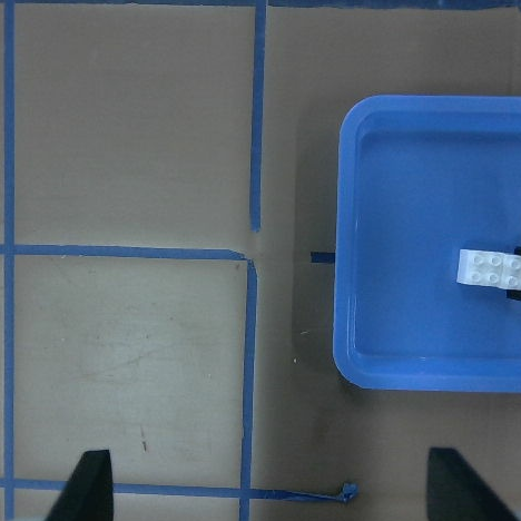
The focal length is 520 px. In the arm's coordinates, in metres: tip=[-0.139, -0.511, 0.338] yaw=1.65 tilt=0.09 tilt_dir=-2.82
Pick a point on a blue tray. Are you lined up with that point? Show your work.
Blue tray: at (445, 175)
Where the gripper would land: (255, 318)
Offset right in the image ≈ 0.183 m
Offset up in the image ≈ 0.135 m
Image right, in the arm's axes = (cos(yaw), sin(yaw)) = (cos(1.65), sin(1.65)) = (-0.079, 0.997)
Image up, in the arm's axes = (-sin(yaw), cos(yaw)) = (-0.997, -0.079)
Move = offset right · image right + offset up · image up = 0.183 · (-0.079, 0.997) + 0.135 · (-0.997, -0.079) = (-0.149, 0.172) m
New position = tip + move = (-0.139, -0.511) + (-0.149, 0.172) = (-0.288, -0.339) m
Length of the move = √((-0.149)² + 0.172²) = 0.228 m
Lined up (within 0.02 m)? 0.228 ≥ 0.02, so no
